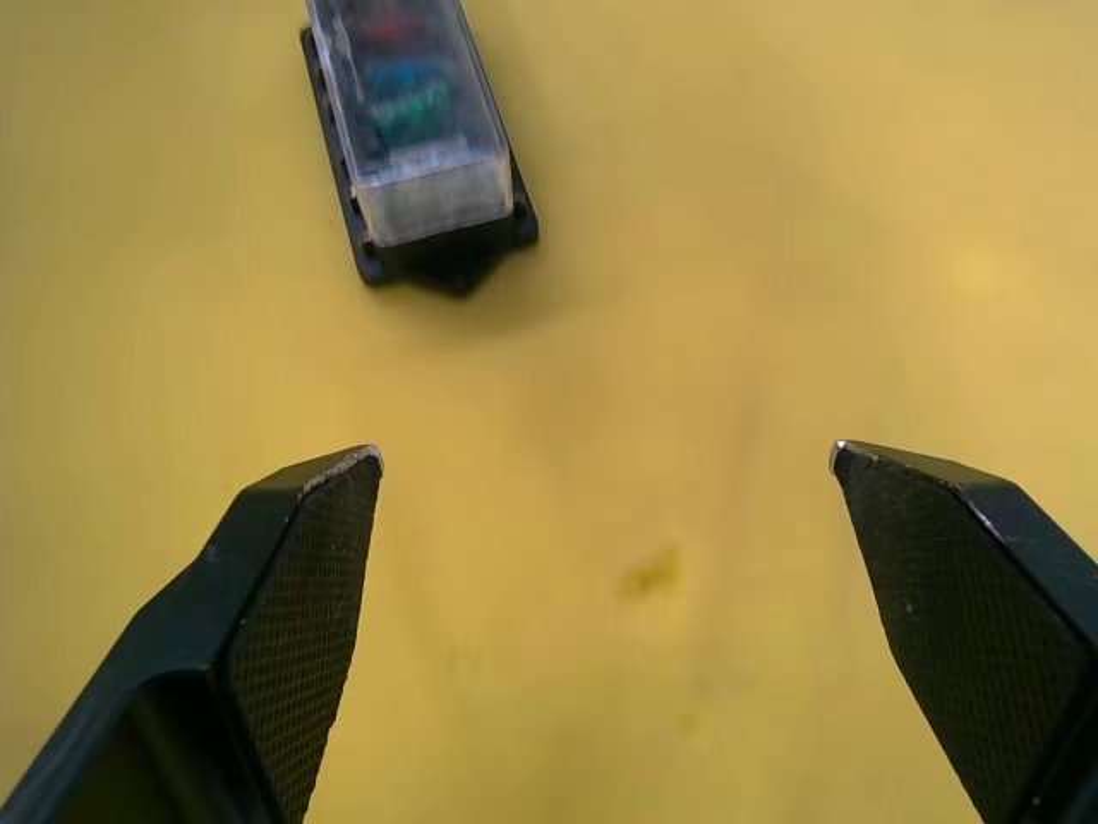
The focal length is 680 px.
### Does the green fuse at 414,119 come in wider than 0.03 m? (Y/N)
N

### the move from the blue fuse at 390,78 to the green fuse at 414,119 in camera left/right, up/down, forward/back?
0.007 m to the right, 0.013 m down and 0.005 m back

